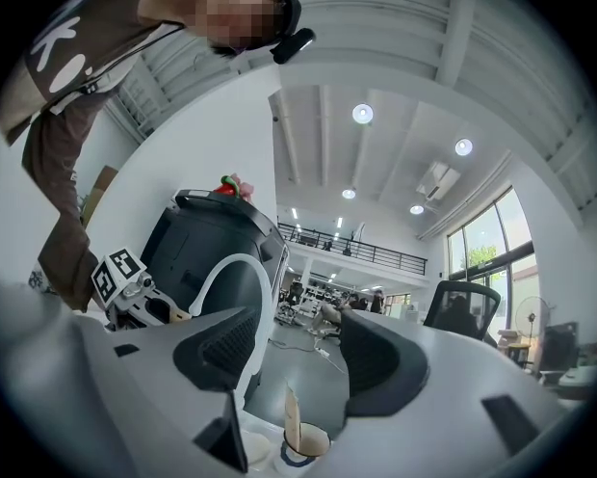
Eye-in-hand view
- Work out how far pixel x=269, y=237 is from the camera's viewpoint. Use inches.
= 23.5
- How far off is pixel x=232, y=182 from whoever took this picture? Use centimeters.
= 53.9
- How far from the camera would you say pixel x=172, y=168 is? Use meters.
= 0.496
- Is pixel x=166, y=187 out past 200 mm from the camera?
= Yes
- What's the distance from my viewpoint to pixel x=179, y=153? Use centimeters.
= 50.1
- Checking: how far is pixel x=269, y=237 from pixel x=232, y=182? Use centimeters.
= 27.3
